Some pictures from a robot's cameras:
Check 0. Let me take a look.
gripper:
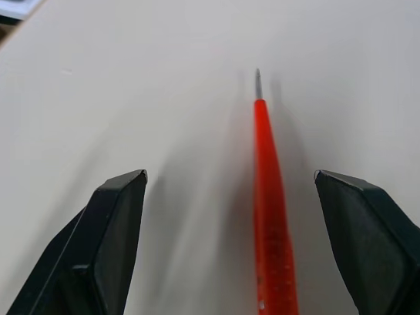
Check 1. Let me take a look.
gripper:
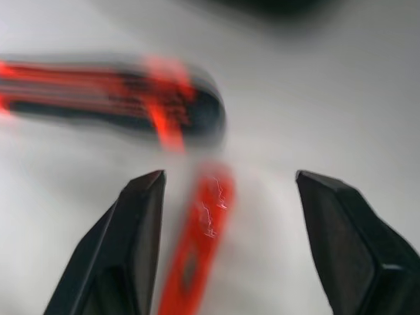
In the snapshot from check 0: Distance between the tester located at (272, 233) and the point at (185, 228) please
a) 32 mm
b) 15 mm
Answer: a
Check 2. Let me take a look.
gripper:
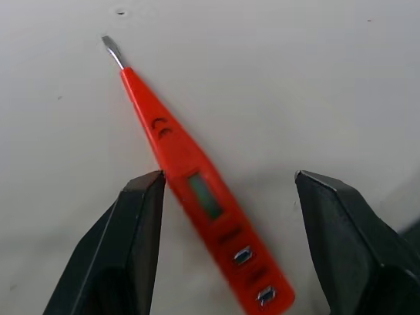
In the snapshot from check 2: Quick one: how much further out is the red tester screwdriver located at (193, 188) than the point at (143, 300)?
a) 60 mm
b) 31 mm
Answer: b
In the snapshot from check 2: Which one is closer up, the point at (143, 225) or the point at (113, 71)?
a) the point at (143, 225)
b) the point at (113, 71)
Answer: a
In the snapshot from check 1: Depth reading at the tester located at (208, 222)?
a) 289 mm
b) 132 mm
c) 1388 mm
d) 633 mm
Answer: b
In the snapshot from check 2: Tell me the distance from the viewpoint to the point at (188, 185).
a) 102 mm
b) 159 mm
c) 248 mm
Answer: a
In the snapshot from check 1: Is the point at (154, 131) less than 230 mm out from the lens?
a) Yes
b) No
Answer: a
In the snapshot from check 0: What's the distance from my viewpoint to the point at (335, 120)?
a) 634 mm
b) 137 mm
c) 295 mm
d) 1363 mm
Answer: b
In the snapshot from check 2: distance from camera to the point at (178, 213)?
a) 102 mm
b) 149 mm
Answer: a
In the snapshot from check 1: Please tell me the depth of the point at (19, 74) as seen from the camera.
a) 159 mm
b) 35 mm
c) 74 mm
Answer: a
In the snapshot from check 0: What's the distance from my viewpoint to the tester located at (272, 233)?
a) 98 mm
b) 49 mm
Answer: a
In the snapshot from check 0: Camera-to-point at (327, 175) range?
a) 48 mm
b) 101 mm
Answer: b
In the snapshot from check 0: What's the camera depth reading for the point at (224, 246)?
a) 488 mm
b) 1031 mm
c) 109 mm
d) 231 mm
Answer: c
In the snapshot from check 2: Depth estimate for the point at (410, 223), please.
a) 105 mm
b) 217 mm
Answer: a
